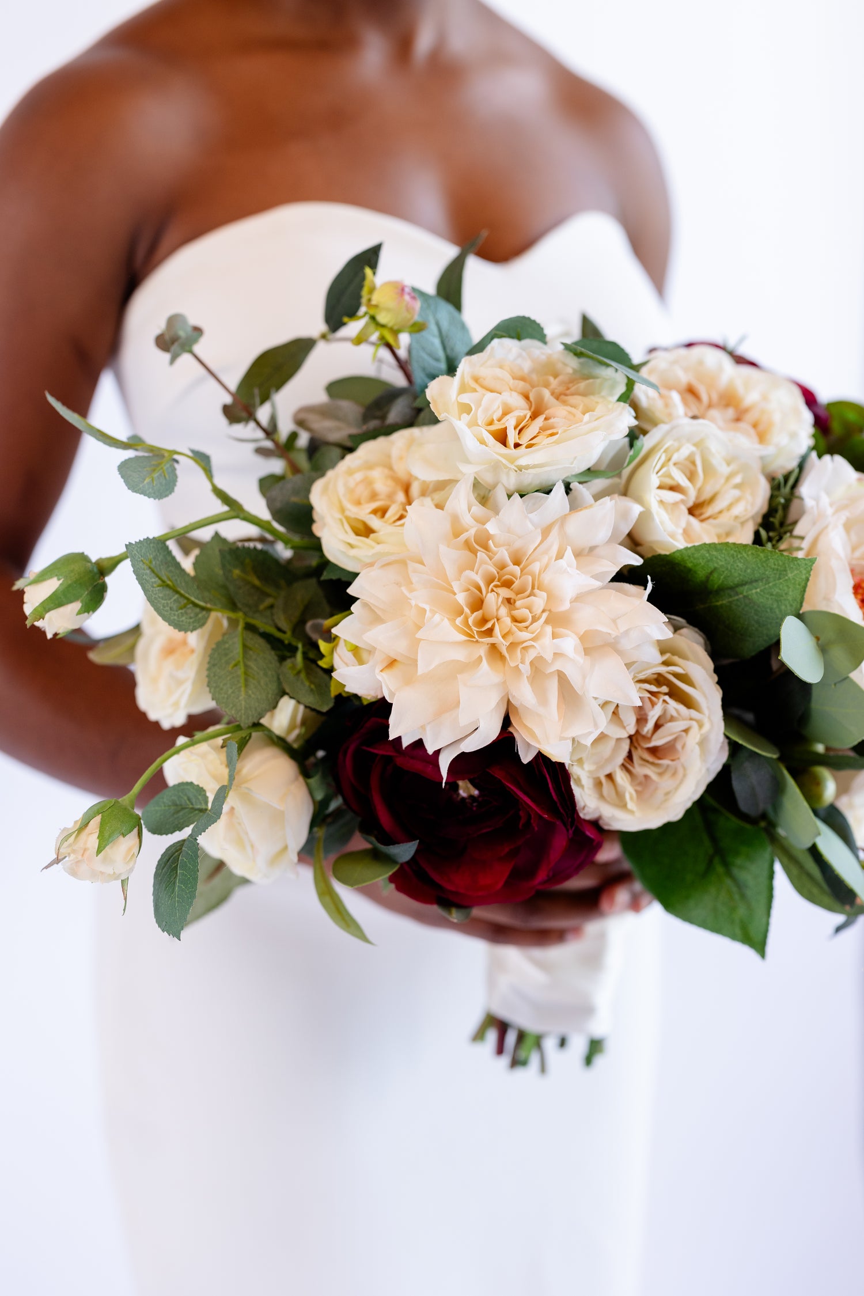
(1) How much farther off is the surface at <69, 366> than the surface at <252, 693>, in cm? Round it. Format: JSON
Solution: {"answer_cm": 22}
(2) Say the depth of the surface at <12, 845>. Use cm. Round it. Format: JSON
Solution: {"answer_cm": 104}
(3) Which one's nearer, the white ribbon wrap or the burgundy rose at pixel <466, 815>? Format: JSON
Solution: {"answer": "burgundy rose"}
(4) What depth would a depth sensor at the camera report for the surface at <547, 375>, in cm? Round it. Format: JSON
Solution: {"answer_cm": 56}
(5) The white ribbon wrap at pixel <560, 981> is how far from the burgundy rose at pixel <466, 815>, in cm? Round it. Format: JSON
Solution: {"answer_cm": 30}
